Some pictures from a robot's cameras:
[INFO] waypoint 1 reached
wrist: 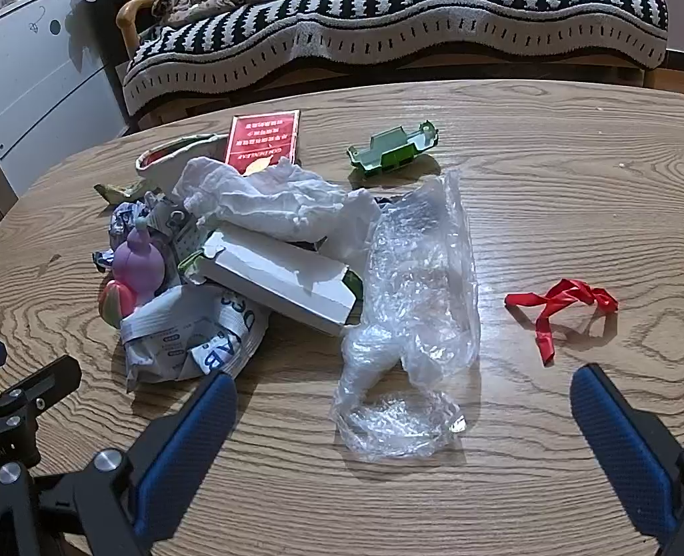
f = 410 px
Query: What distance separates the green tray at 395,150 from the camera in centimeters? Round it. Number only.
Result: 34
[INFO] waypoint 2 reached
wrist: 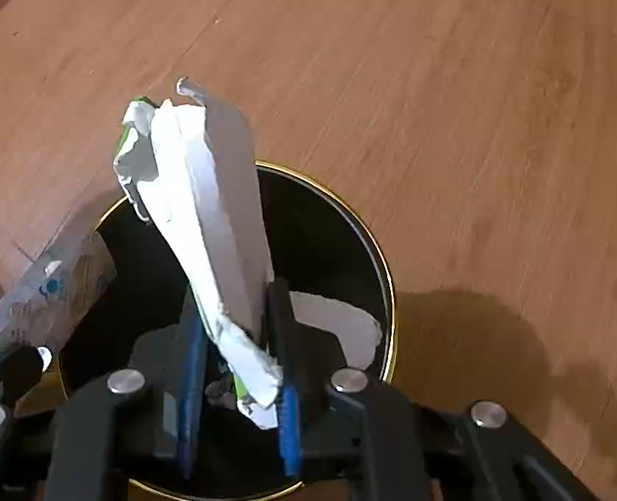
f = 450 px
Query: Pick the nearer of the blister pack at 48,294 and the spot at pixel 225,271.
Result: spot at pixel 225,271
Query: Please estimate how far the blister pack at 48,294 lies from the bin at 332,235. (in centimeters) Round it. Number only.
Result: 22
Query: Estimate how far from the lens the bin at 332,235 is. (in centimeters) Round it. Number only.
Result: 34
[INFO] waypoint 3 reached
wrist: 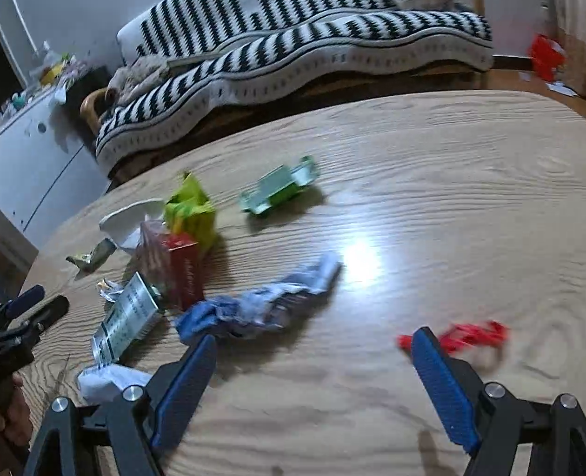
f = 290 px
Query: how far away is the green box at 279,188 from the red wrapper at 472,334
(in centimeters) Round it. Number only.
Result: 21
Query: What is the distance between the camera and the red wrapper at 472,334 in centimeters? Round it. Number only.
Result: 13
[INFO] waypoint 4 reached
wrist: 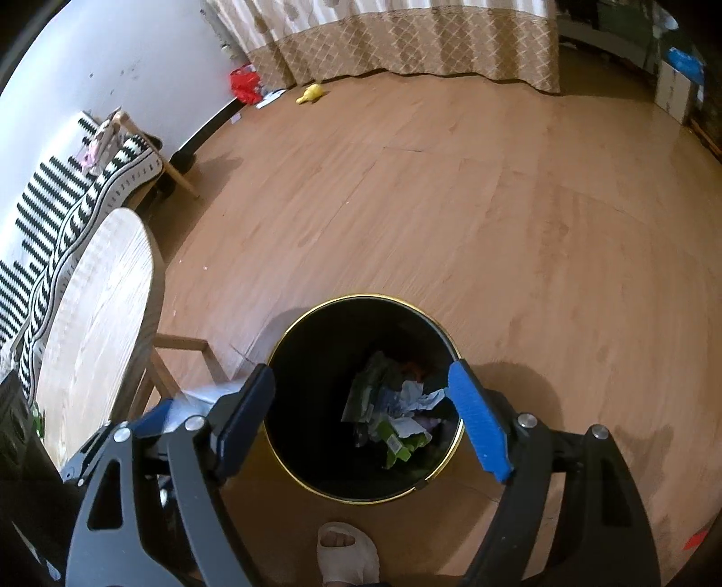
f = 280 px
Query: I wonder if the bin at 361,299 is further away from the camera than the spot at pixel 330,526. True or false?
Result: false
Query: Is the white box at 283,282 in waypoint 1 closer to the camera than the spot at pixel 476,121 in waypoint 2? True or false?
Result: true
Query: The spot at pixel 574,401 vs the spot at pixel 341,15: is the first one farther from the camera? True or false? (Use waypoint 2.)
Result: false
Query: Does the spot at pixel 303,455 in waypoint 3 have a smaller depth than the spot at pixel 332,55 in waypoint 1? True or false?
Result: true
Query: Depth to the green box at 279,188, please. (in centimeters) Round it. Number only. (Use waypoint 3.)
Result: 27
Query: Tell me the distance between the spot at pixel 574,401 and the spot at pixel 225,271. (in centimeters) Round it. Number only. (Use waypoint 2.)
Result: 54
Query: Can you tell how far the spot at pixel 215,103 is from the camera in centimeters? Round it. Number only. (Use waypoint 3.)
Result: 89
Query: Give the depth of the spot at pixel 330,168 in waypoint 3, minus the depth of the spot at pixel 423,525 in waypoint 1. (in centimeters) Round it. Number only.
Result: 13
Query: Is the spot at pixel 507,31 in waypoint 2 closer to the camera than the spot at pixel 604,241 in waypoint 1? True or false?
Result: false
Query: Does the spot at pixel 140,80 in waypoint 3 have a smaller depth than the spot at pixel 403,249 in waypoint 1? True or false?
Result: false
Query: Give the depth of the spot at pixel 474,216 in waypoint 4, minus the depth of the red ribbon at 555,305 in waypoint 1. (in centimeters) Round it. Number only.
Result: 44
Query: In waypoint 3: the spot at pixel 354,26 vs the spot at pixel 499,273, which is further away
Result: spot at pixel 354,26
